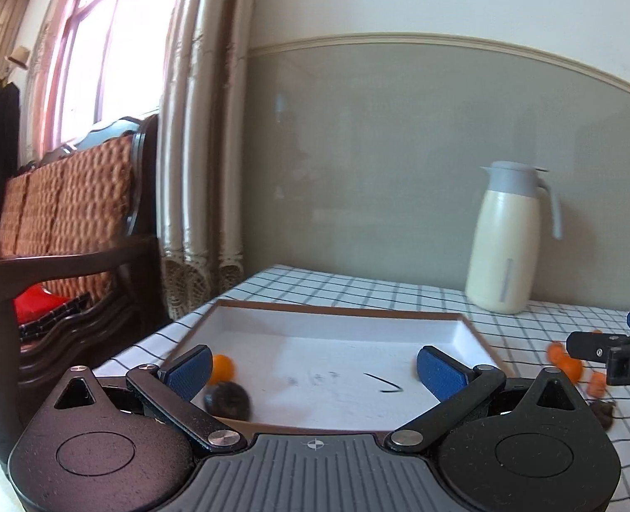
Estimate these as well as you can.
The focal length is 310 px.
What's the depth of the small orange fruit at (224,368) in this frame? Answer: 11.2in
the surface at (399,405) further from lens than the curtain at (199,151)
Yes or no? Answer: No
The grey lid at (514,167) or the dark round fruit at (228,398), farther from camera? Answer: The grey lid
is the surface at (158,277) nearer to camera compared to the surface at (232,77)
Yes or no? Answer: No
